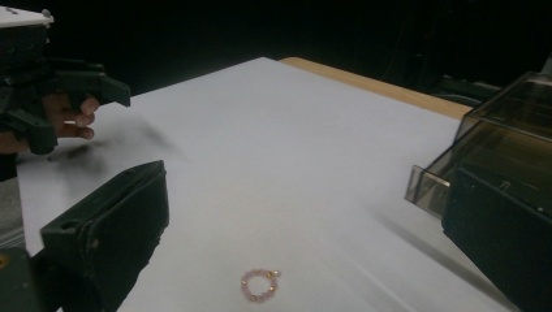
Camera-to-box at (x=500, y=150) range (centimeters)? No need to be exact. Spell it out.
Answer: Twenty centimetres.
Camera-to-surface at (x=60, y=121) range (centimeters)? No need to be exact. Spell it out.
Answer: Thirty-six centimetres.
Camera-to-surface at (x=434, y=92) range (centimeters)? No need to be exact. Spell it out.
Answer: One hundred seventy-nine centimetres.
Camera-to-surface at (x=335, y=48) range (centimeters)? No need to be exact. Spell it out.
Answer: One hundred sixty-four centimetres.
